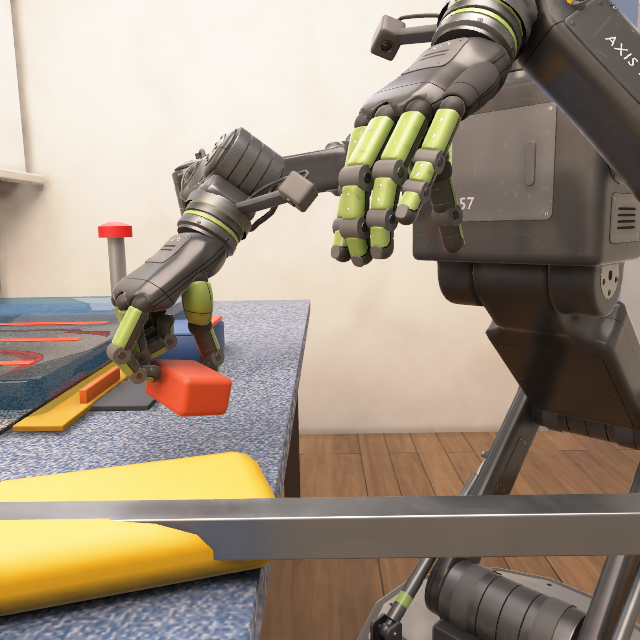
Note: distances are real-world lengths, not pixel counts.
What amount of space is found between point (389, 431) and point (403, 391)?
0.659ft

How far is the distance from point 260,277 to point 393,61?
1.076 metres

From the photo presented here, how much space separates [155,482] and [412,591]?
2.460ft

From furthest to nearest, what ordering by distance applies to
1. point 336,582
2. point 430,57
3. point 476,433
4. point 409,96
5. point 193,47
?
1. point 476,433
2. point 193,47
3. point 336,582
4. point 430,57
5. point 409,96

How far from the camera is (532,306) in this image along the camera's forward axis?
856mm

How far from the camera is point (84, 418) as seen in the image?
0.751m

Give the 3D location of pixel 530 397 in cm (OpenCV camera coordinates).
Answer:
(40.7, 15.0, 114.9)

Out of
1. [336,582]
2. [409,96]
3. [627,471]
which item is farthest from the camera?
[627,471]

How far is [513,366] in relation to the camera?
3.505 feet

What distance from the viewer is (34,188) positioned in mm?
2593

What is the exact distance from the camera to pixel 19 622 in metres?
0.362

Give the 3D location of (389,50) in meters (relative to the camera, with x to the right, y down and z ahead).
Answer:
(0.059, -0.229, 0.506)

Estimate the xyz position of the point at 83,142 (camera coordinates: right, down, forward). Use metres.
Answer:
(-1.019, -0.765, 2.561)

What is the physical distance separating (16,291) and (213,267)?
2473 mm

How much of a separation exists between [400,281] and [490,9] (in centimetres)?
226.1

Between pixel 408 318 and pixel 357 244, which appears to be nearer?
pixel 357 244

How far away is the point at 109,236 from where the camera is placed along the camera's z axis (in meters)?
0.785

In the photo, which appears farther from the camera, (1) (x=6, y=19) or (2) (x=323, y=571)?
(1) (x=6, y=19)

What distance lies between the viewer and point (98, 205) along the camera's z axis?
8.538 feet

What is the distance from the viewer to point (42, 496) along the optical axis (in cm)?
42.0

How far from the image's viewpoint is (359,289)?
104.46 inches

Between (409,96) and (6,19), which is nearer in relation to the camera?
(409,96)

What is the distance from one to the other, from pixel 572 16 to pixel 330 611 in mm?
1438
